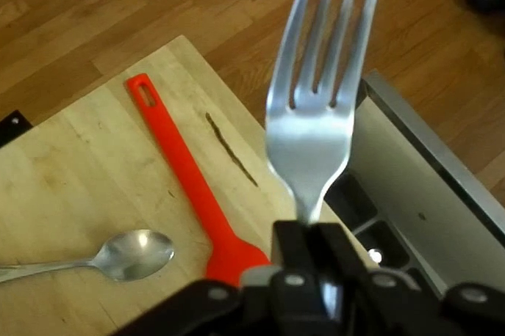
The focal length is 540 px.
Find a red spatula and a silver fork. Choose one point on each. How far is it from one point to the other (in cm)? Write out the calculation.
Red spatula: pixel (187, 168), depth ~ 47.0 cm
Silver fork: pixel (310, 136), depth ~ 17.4 cm
Offset in the image plane ~ 5.1 cm
Depth offset = 47.0 - 17.4 = 29.6 cm
Straight-line distance = sqrt(offset in the image plane**2 + depth offset**2) = sqrt(5.1**2 + 29.6**2) = 30.0 cm
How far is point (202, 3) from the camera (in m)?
1.59
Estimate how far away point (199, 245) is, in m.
0.46
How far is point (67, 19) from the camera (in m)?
1.53
